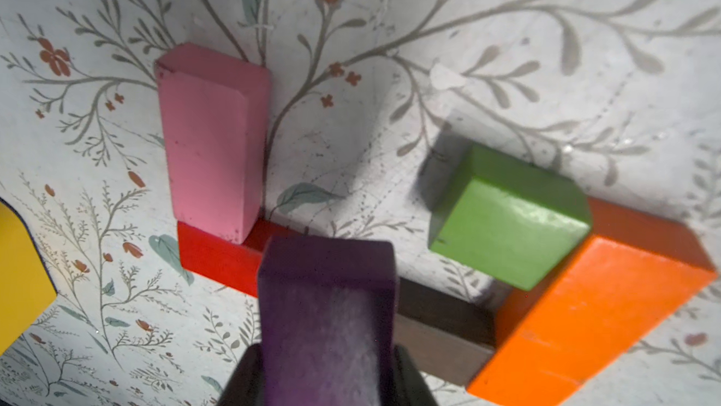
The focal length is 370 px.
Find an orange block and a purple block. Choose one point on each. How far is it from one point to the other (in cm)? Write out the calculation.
Orange block: pixel (638, 268), depth ≈ 9.3 cm
Purple block: pixel (325, 281), depth ≈ 7.4 cm
Difference in the image plane ≈ 7.9 cm
Depth difference = 9.3 − 7.4 = 1.9 cm
Total distance = √(difference in the image plane² + depth difference²) = √(7.9² + 1.9²) = 8.1 cm
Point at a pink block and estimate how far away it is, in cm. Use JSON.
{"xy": [213, 90], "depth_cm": 9.9}
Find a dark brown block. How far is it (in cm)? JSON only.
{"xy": [445, 329], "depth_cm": 13.0}
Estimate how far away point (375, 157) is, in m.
0.115
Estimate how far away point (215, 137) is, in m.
0.108
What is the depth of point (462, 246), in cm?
10.4
